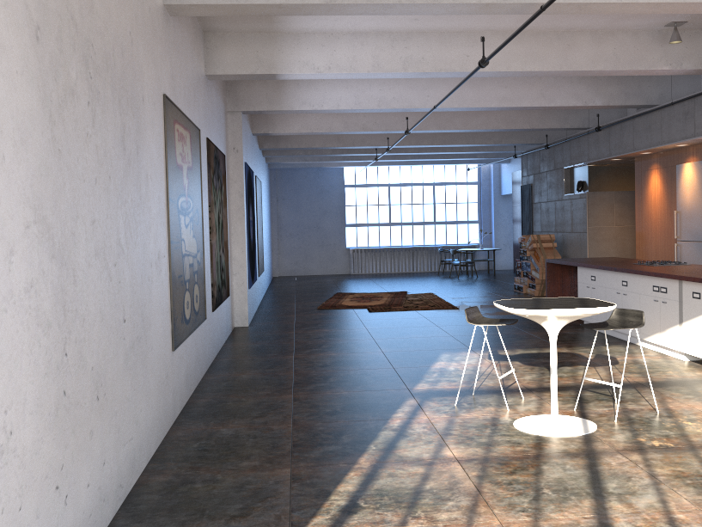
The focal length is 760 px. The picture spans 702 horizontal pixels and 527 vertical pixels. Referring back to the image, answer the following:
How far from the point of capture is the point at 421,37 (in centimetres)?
941

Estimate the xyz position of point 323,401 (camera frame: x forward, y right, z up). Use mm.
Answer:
(6876, -246, -1246)

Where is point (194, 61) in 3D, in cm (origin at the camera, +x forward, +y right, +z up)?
(826, -170, 220)

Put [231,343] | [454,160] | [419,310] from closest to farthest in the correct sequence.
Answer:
[231,343] → [419,310] → [454,160]

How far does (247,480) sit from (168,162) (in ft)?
9.33

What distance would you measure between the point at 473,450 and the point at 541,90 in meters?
8.62

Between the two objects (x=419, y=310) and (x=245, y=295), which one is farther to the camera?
(x=419, y=310)

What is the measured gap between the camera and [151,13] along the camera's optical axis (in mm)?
5800

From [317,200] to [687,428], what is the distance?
20.3 m

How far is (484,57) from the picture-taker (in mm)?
8205

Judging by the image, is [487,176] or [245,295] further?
[487,176]

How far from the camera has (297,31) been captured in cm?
925

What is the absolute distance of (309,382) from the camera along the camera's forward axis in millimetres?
7735

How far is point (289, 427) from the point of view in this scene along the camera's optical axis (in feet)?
19.8

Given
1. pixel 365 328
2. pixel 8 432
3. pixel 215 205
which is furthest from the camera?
pixel 365 328

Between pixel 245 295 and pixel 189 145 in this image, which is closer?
pixel 189 145

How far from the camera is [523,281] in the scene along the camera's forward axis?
16.9 m

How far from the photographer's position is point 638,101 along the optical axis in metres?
12.6

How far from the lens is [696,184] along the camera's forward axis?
1174 cm

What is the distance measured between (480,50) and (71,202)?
697cm

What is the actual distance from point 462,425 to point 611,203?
10460mm

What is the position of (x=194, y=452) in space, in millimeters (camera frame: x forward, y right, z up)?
(5423, -1107, -1340)

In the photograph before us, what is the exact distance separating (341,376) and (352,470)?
10.1 feet
